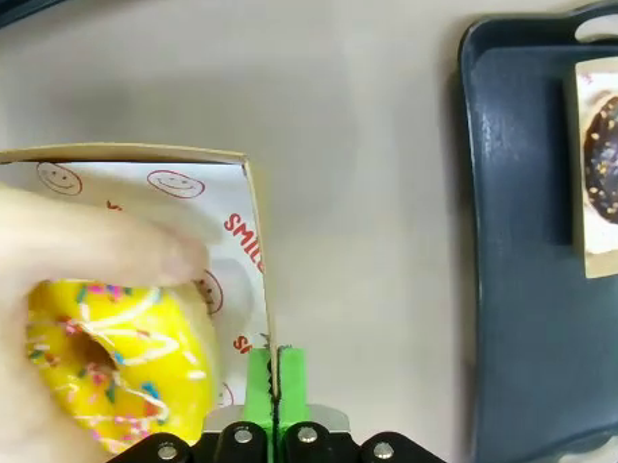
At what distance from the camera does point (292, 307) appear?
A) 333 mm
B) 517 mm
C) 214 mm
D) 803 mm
A
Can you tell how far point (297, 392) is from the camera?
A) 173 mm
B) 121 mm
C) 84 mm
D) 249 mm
B
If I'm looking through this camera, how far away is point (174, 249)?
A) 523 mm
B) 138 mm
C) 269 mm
B
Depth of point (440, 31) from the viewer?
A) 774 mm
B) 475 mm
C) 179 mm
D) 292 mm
D
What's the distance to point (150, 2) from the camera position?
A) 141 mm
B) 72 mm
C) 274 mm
C
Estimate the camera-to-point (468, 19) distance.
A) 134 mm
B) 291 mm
B
